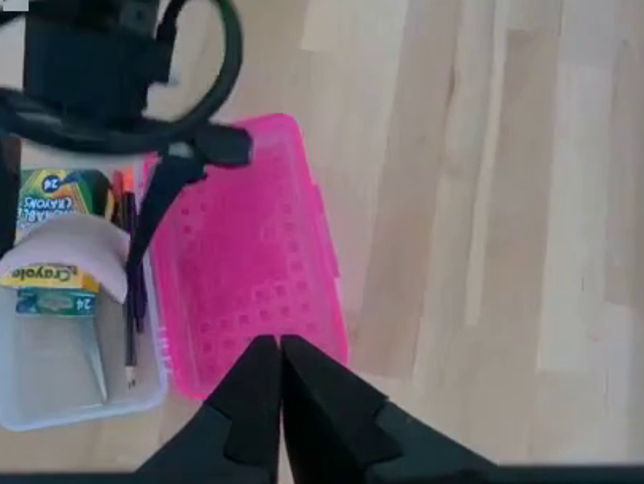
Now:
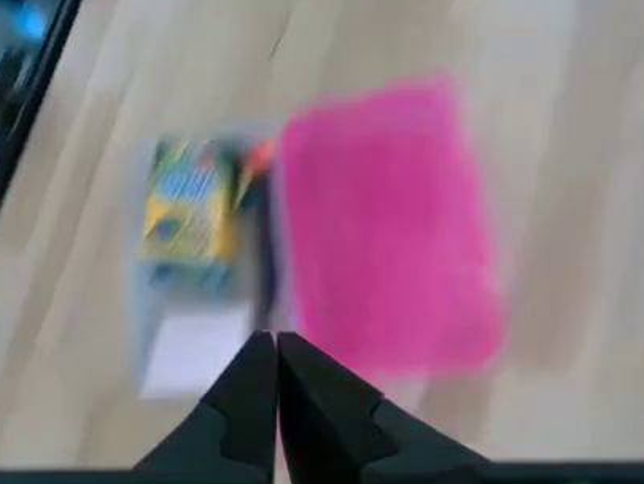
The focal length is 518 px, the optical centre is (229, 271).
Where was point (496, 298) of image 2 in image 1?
[347, 314]
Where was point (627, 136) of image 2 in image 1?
[447, 167]
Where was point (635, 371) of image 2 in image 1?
[460, 373]
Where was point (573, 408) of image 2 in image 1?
[413, 409]
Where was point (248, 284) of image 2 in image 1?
[117, 311]
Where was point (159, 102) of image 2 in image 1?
hidden
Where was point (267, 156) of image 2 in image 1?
[132, 184]
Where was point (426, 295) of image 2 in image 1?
[286, 314]
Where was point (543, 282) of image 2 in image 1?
[385, 298]
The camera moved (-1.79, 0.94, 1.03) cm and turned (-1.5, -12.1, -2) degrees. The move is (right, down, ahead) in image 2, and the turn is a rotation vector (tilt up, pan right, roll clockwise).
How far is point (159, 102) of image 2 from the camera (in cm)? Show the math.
Same point in image 1: hidden, so can't triangulate
Estimated depth ≈ 49.9 cm
